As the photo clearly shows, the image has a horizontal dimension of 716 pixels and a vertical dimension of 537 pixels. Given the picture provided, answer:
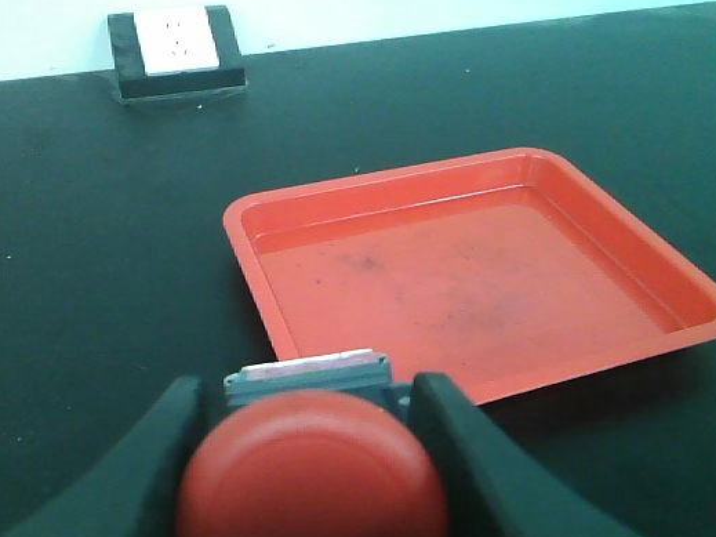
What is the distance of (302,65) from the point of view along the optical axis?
873 millimetres

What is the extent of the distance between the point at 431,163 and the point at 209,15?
367mm

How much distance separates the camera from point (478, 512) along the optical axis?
0.275 feet

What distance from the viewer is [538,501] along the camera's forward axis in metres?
0.082

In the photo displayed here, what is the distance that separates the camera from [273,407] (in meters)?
0.097

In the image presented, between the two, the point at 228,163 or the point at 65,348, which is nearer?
the point at 65,348

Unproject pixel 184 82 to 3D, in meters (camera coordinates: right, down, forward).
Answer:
(-0.203, -0.218, 0.789)

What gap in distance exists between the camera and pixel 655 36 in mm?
1002

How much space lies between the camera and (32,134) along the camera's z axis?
70.8 centimetres

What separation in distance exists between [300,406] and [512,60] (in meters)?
0.895

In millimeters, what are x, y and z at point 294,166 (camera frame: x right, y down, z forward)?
(-64, -103, 688)

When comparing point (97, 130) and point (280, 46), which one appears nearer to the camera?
point (97, 130)

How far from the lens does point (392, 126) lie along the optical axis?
2.508 feet

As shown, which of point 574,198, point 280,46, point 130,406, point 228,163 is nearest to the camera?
point 130,406

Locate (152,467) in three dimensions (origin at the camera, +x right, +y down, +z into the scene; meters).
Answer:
(-0.026, 0.025, 0.085)

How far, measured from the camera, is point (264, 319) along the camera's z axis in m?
0.473

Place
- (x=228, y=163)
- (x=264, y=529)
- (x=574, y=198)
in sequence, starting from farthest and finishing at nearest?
(x=228, y=163)
(x=574, y=198)
(x=264, y=529)

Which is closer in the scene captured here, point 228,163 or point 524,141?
point 228,163

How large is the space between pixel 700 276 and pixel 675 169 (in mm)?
222

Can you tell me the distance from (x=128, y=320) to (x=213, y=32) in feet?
1.457

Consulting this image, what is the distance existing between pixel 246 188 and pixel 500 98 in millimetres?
351

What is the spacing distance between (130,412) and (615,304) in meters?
0.374

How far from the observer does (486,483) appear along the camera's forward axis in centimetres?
8.5
